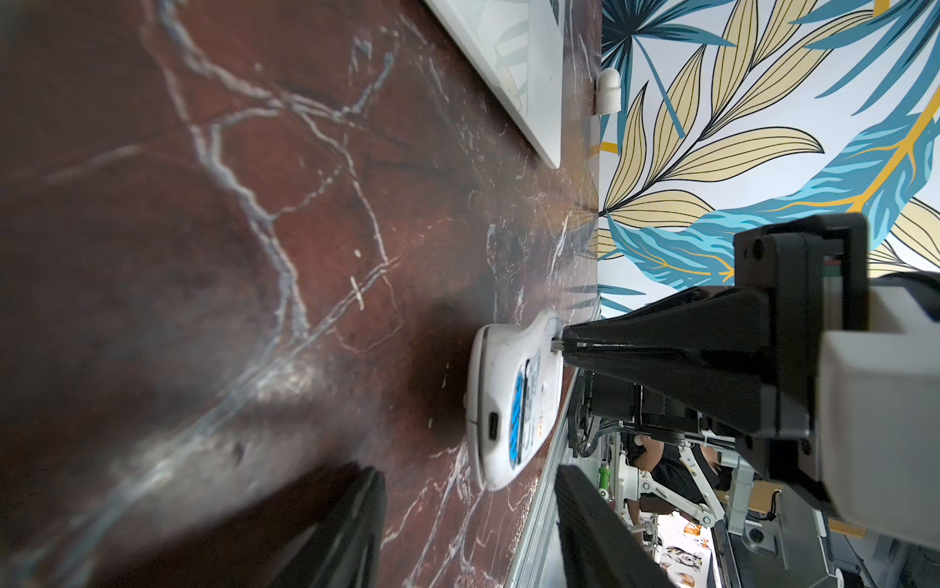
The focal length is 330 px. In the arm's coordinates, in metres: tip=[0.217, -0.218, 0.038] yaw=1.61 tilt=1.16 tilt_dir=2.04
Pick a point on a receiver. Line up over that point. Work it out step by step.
Receiver: at (502, 368)
Going straight down, the gripper lands at: (392, 455)
Gap right in the picture ≈ 0.023 m
Gap up in the picture ≈ 0.025 m
Picture right, in the arm's axes = (cos(yaw), sin(yaw)) = (cos(1.61), sin(1.61)) = (-0.039, 0.999)
Picture up, in the arm's axes = (-sin(yaw), cos(yaw)) = (-0.999, -0.039)
Move = gap right × picture right + gap up × picture up = 0.023 × (-0.039, 0.999) + 0.025 × (-0.999, -0.039) = (-0.026, 0.022) m
New position = tip + move = (0.217, -0.218) + (-0.026, 0.022) = (0.191, -0.196) m
Distance to move = √((-0.026)² + 0.022²) = 0.034 m
Lined up before the move (within 0.02 m)? 0.034 ≥ 0.02, so no
